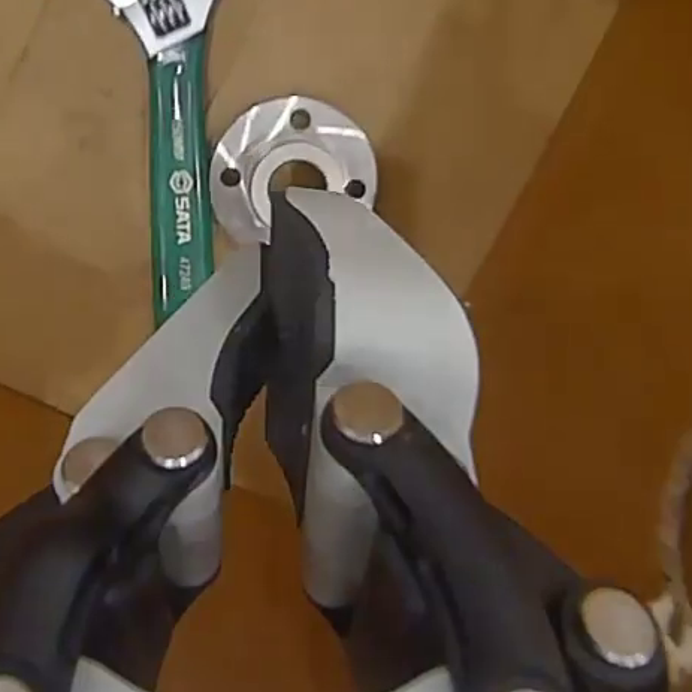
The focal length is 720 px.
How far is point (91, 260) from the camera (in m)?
0.253
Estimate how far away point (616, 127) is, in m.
0.214
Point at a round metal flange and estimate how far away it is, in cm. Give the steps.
Position in the image: (296, 129)
Opposite edges: (209, 189), (366, 137)
Apparent span = sqrt((366 - 209)^2 + (189 - 137)^2) = 165 px
Actual span ≈ 5.7 cm
Depth = focal length * actual span / apparent span = 720 * 5.7 / 165 = 24.9 cm
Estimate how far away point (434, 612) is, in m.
0.072
